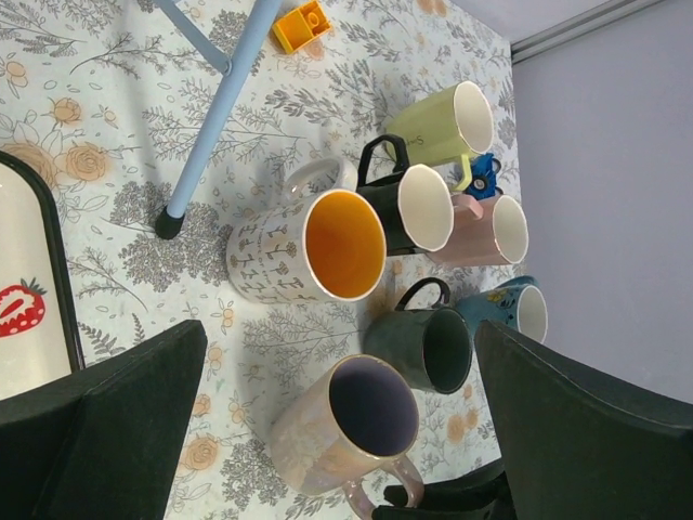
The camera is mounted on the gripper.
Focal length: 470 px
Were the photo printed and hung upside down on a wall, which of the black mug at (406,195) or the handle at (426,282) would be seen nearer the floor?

The black mug.

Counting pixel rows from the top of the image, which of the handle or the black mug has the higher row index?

The handle.

